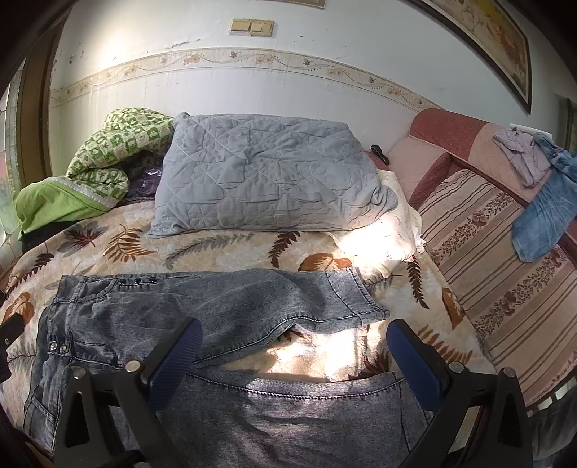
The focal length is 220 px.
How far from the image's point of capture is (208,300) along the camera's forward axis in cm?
34.3

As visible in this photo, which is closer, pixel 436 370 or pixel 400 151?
pixel 436 370

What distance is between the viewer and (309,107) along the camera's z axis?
77.2 cm

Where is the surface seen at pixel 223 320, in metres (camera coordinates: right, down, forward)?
(-0.102, 0.100, 0.309)

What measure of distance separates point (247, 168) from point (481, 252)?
65.9 centimetres

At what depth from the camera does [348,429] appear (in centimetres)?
21.4

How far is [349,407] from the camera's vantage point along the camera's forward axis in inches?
9.09

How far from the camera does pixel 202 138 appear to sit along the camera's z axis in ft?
1.699

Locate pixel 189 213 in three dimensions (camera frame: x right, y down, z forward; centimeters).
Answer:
(-24.6, -9.7, 48.3)

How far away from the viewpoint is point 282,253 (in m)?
0.509

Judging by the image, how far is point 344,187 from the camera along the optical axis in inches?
20.30

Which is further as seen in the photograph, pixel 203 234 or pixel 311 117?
pixel 311 117

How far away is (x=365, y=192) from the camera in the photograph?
514mm

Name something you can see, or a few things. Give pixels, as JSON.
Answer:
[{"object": "padded striped headboard", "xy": [504, 269]}]

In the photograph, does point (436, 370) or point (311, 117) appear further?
point (311, 117)

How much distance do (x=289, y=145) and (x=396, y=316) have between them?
19.61 inches

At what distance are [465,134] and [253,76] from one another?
85.4cm

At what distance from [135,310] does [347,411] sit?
13.06 inches
